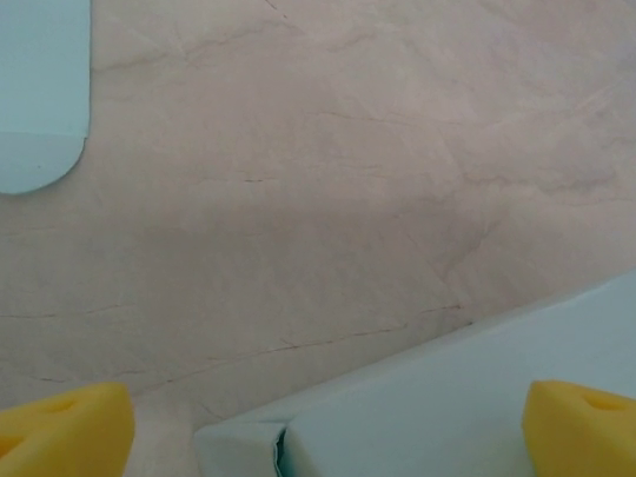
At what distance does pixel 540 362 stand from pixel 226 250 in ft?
0.439

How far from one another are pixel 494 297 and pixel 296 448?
196 millimetres

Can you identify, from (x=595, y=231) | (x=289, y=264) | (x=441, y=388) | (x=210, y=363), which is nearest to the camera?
(x=441, y=388)

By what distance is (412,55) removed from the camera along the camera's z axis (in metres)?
0.298

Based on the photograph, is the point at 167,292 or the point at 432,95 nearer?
the point at 167,292

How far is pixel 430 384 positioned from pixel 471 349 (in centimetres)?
1.7

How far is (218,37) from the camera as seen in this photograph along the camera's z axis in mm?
242

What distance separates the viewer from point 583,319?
0.136 meters

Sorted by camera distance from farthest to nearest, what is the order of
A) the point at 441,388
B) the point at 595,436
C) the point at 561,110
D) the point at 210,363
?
the point at 561,110, the point at 210,363, the point at 441,388, the point at 595,436

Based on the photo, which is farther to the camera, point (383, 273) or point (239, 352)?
point (383, 273)

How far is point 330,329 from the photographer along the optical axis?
8.42 inches

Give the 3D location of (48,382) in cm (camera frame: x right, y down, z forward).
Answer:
(-9.6, 5.1, 16.5)

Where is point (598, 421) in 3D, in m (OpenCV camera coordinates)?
(0.044, 0.029, 0.072)

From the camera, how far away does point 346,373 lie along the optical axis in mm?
209

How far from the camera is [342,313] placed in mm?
219

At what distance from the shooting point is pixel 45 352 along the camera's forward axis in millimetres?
167

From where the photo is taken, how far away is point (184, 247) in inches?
7.84

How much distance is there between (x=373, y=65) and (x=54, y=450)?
10.33 inches

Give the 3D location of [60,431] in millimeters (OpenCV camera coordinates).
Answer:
(-40, 30, 72)

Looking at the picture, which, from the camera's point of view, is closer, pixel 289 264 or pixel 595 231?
pixel 289 264

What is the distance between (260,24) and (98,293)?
0.555 feet

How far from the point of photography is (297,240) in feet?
0.727

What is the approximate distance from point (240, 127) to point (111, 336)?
114 mm
